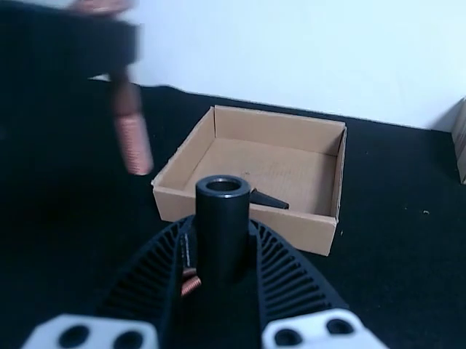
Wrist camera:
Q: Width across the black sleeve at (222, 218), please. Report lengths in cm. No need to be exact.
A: 2 cm
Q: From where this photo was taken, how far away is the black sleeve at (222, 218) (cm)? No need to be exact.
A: 11 cm
